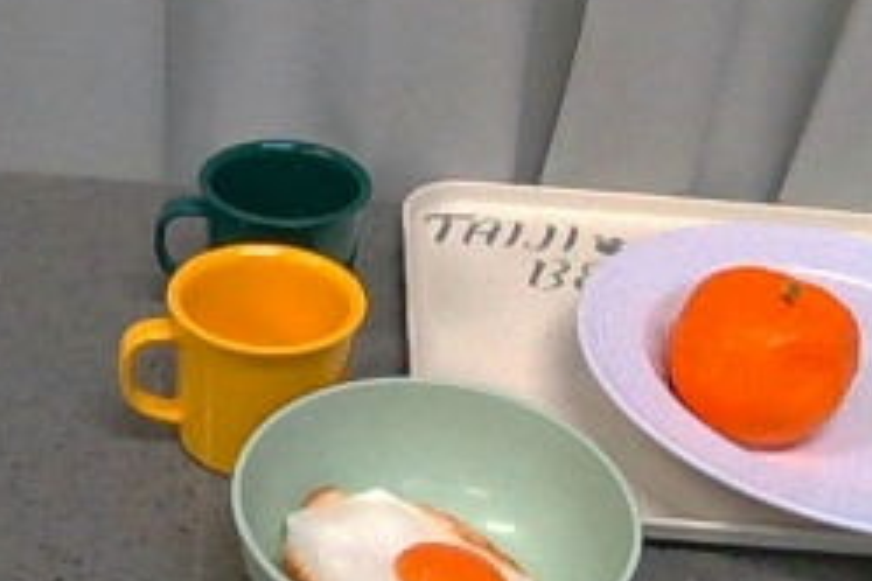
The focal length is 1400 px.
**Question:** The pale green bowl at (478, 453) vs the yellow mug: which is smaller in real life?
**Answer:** The yellow mug

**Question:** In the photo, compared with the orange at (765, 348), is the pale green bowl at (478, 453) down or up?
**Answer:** Down

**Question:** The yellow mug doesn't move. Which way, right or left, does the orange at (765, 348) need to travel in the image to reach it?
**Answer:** Left

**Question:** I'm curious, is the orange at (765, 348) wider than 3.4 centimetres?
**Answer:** Yes

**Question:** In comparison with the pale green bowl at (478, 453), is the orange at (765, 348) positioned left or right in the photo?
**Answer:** Right

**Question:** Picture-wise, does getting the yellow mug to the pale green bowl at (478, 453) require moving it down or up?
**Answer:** Down

